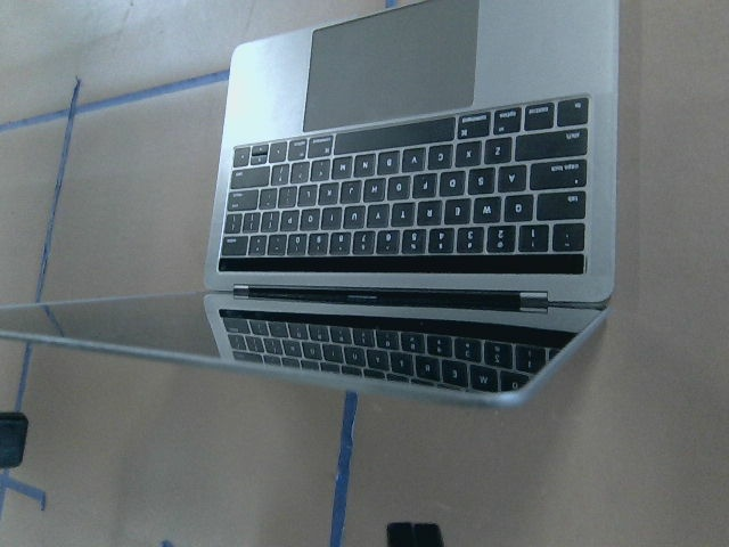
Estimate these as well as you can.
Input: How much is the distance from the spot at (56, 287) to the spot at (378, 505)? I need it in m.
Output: around 0.414 m
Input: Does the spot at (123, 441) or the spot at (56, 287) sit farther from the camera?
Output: the spot at (56, 287)
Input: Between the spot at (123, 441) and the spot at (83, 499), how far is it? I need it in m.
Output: around 0.072 m
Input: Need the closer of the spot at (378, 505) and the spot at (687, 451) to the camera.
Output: the spot at (687, 451)
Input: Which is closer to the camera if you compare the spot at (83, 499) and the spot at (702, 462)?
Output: the spot at (702, 462)
